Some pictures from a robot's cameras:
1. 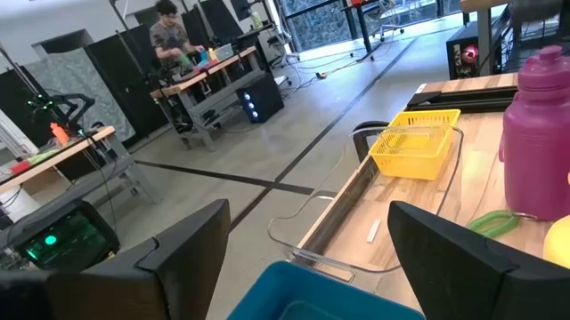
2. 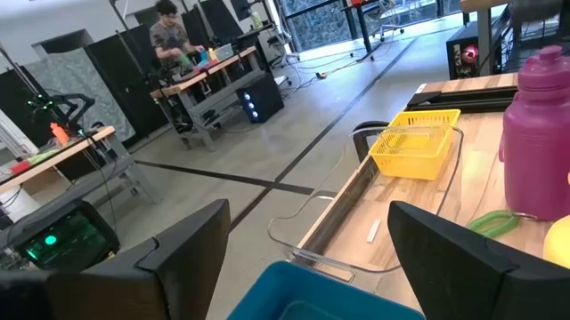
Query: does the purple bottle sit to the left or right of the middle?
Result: right
